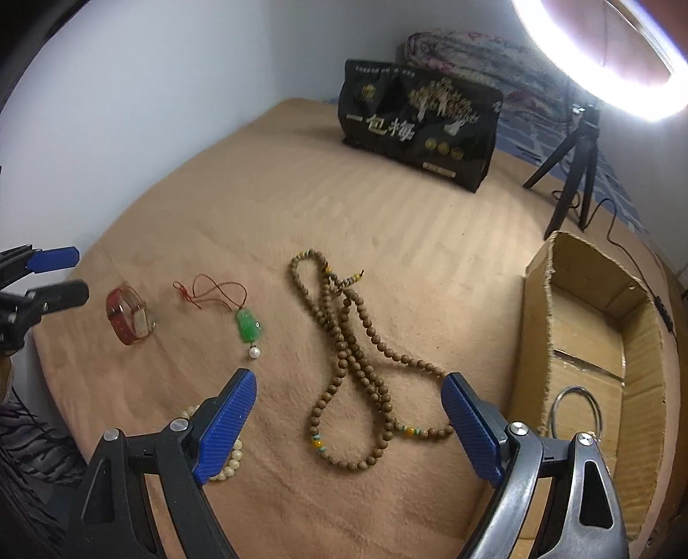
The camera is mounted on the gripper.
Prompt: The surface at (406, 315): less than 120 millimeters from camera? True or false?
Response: false

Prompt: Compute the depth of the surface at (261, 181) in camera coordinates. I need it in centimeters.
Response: 32.4

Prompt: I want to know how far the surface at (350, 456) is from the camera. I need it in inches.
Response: 6.0

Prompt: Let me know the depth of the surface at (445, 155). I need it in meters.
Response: 0.296

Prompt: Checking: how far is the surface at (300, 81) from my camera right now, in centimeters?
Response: 50.7

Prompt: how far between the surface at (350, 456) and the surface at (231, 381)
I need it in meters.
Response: 0.102

